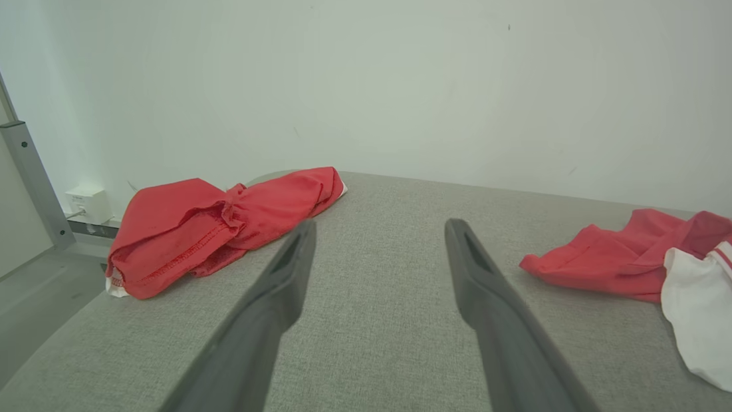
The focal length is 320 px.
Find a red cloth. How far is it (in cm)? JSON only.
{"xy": [191, 227], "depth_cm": 29.3}
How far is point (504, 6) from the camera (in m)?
0.544
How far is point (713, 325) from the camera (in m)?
0.259
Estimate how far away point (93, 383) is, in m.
0.218
